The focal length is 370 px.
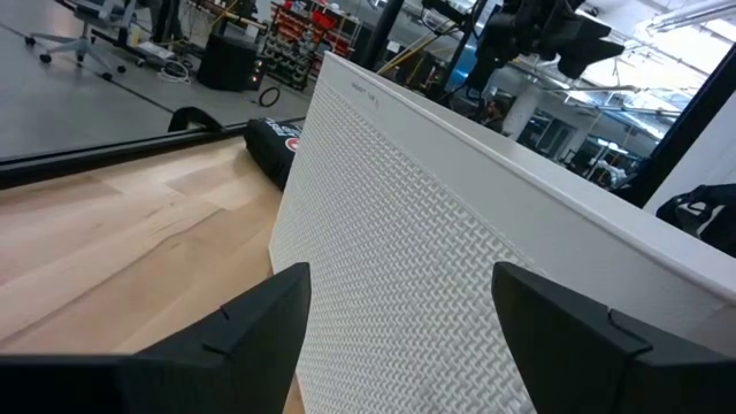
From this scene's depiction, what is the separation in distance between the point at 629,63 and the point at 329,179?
16.812ft

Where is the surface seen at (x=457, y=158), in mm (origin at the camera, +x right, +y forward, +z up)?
(37, 160, 22)

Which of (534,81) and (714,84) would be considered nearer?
(714,84)

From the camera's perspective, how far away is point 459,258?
0.151m

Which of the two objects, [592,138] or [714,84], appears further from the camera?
[592,138]

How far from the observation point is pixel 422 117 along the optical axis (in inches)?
7.25

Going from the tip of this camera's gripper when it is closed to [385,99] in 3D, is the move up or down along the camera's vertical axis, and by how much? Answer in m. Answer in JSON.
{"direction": "up", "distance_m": 0.083}

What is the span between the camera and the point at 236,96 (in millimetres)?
4689

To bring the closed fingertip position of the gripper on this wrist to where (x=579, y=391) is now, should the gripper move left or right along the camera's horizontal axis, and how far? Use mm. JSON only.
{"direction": "right", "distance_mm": 29}

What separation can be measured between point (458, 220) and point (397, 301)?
55mm

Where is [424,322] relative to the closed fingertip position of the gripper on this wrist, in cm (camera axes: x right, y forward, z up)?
(1.3, 5.4, -3.0)

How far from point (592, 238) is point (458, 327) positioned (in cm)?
6.3

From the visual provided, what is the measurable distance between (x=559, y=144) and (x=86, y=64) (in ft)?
16.459

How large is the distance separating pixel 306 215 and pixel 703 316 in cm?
26.1

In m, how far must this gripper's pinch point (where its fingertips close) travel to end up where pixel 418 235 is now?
0.068

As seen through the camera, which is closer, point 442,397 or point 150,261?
point 442,397

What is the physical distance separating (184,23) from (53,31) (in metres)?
1.549

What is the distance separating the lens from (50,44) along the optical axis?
3416 millimetres

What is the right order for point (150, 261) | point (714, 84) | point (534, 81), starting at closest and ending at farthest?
1. point (150, 261)
2. point (714, 84)
3. point (534, 81)

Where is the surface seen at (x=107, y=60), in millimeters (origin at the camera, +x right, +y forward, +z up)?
(-2716, 3788, 1543)

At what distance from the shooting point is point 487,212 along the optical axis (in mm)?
142

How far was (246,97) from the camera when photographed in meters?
4.846

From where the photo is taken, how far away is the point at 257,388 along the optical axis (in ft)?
0.223

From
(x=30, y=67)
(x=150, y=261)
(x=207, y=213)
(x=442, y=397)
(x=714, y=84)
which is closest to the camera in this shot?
(x=442, y=397)

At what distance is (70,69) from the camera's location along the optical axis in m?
3.193

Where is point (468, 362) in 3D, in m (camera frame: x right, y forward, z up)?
(0.037, 0.140, -0.058)

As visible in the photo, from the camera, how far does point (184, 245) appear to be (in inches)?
14.40
